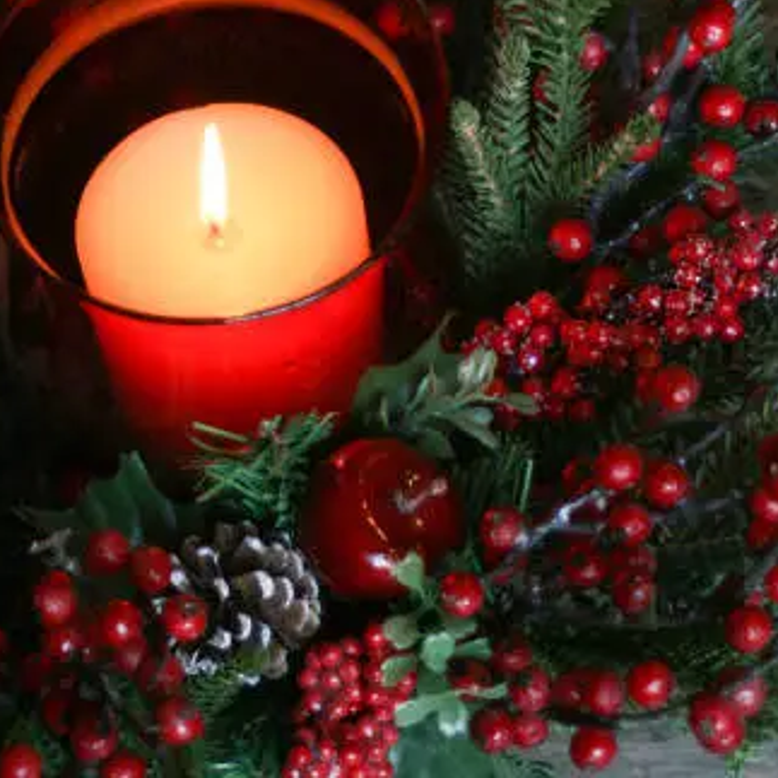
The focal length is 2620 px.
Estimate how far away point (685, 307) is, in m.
0.65
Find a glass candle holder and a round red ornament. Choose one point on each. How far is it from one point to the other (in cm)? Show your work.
Glass candle holder: at (213, 160), depth ~ 68.1 cm
Round red ornament: at (376, 516), depth ~ 61.7 cm
Offset across the image ~ 9.8 cm
Depth offset = 68.1 - 61.7 = 6.4 cm
Total distance = sqrt(offset across the image**2 + depth offset**2) = sqrt(9.8**2 + 6.4**2) = 11.7 cm
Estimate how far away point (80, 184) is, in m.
0.69
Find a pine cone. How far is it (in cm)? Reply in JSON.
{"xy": [246, 600], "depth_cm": 61.6}
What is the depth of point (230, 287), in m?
0.67
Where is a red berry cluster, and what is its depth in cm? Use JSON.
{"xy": [663, 304], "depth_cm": 64.8}
